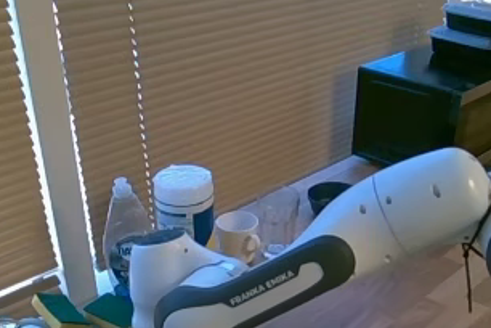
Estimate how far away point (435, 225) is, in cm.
72.8
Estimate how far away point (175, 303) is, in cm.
77.3
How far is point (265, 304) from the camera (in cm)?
74.9
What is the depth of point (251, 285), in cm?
74.6
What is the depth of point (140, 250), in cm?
85.6
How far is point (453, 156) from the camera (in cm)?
71.7
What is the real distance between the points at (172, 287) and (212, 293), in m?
0.116
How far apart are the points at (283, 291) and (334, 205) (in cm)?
12.1
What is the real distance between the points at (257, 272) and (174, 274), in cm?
15.5
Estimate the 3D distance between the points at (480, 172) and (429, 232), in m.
0.085
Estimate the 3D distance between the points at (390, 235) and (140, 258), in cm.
32.7
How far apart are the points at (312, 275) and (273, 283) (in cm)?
4.5
